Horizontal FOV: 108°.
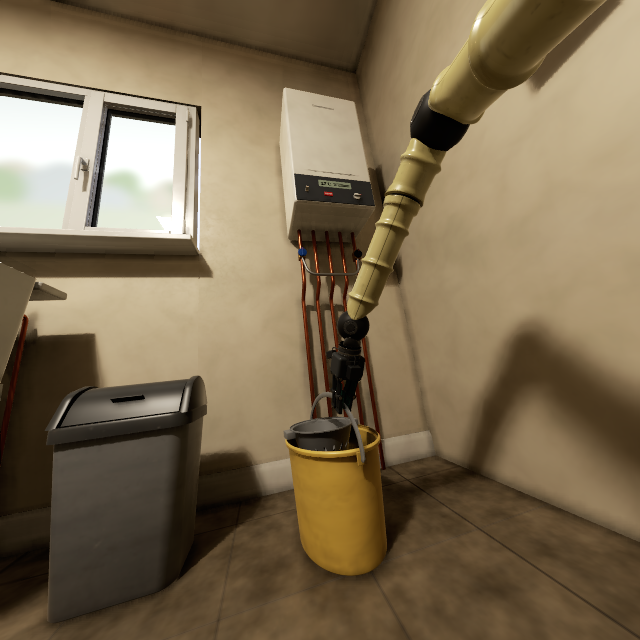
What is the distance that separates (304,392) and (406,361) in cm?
59.0

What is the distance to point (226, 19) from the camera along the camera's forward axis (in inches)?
57.62

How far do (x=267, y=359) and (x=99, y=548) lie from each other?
2.326 feet

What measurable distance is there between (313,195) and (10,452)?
149.9 centimetres

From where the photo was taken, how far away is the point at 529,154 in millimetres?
700

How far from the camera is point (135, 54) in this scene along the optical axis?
1.365 m

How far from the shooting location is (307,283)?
1.246 meters

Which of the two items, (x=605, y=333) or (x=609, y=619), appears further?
(x=605, y=333)

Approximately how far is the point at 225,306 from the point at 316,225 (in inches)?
24.15

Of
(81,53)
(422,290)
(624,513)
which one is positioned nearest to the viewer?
(624,513)

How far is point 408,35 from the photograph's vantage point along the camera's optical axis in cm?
119.4

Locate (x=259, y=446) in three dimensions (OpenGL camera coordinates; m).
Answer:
(-0.263, -0.550, -0.995)

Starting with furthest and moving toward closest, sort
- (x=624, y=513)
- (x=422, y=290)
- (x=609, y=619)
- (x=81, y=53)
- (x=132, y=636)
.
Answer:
(x=81, y=53) > (x=422, y=290) > (x=624, y=513) > (x=132, y=636) > (x=609, y=619)

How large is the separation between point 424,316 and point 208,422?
113.0cm

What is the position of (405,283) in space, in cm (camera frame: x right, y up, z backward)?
(49.3, 21.1, -132.1)

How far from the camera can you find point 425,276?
3.807ft

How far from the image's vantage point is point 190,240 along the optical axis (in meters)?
1.025

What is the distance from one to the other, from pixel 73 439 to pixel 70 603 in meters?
0.340

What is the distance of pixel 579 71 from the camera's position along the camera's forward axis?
0.586 meters

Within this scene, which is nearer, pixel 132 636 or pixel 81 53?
pixel 132 636

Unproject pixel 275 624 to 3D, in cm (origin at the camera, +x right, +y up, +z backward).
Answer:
(-8.5, -58.5, -43.9)

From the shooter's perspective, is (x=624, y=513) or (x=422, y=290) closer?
(x=624, y=513)

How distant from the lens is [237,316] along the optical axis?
3.655ft
